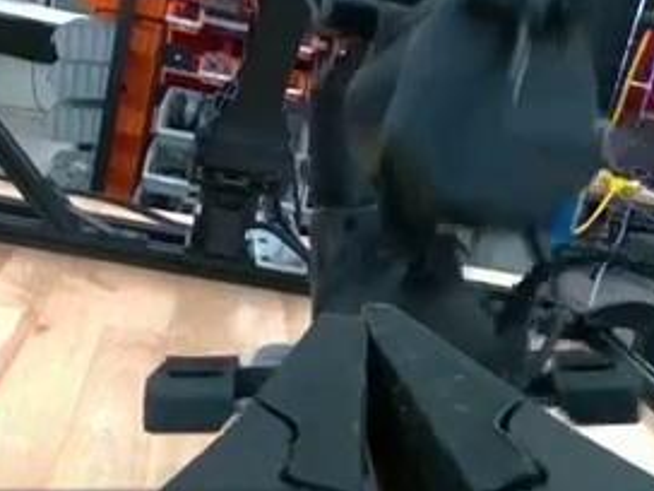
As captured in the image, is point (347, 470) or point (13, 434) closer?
point (347, 470)

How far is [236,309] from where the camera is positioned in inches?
25.59

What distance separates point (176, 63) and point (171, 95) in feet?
0.474

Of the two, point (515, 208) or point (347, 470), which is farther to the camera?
point (515, 208)

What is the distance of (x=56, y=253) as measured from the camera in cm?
67.2

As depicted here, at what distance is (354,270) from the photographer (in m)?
0.278

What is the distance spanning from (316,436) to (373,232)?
0.687 ft

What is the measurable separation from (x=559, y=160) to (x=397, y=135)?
0.046 m

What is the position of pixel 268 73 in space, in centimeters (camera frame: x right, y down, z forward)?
(-4.8, -13.9, 61.8)

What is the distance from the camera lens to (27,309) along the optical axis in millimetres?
560

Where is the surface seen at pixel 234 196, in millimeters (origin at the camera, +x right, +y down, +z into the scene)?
(-85, -45, 700)

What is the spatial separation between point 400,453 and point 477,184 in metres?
0.137

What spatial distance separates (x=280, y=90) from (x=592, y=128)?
43.0cm

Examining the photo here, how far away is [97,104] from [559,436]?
8.960 ft

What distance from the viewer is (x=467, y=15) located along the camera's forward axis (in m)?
0.213

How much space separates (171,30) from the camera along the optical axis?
2.416 metres

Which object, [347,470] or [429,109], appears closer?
[347,470]

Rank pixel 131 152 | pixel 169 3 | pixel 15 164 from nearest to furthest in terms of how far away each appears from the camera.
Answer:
pixel 15 164 → pixel 169 3 → pixel 131 152

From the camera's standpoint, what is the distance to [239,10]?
7.595 feet

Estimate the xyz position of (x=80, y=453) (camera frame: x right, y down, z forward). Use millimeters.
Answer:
(-133, 112, 417)

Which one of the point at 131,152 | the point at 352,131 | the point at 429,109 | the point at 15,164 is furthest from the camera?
the point at 131,152

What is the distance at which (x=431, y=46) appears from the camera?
0.211 meters

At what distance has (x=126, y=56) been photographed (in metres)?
2.502
